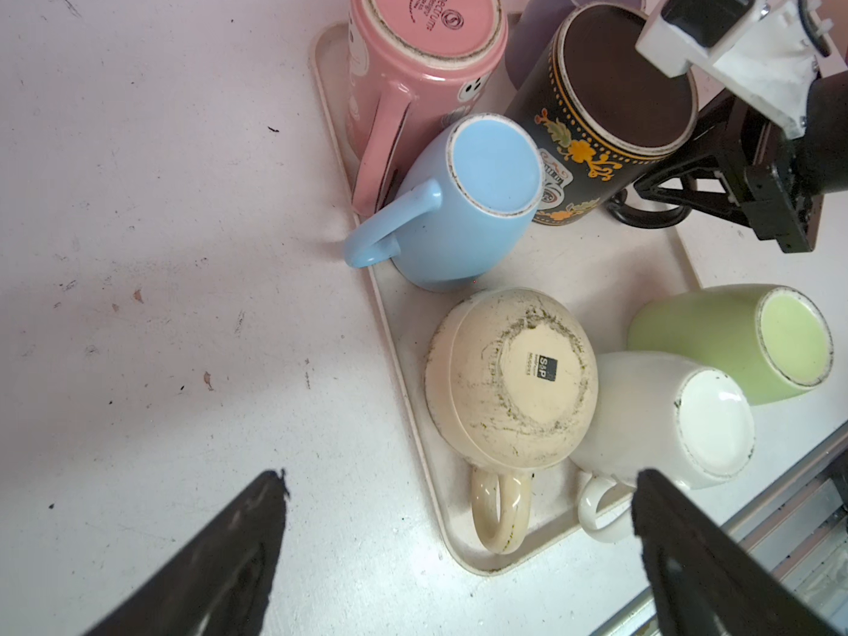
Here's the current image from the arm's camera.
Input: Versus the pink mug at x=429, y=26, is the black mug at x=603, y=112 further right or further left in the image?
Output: right
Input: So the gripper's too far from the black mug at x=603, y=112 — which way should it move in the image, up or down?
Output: up
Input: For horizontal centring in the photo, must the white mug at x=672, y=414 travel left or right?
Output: left
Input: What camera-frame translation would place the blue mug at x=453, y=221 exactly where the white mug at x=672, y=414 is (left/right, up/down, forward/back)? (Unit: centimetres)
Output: 11.2 right / 9.2 down / 0.4 back
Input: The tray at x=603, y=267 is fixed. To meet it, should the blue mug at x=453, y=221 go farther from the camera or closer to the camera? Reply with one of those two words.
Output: farther
